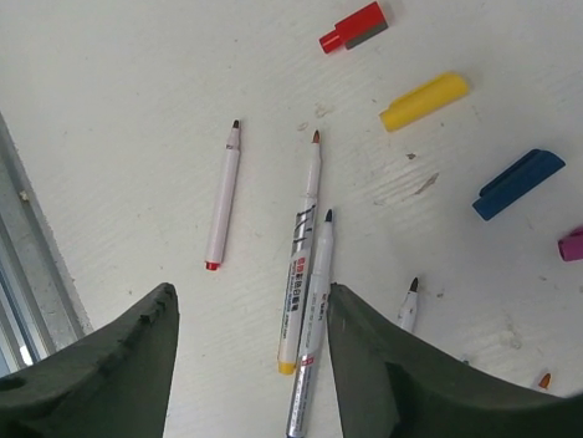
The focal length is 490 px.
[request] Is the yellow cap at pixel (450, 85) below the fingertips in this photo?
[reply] no
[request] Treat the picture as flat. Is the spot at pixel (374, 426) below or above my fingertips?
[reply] below
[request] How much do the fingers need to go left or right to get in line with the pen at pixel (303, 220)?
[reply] 2.6 centimetres right
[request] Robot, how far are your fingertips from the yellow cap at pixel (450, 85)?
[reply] approx. 15.3 centimetres
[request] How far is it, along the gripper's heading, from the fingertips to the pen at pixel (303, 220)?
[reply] approx. 9.4 centimetres
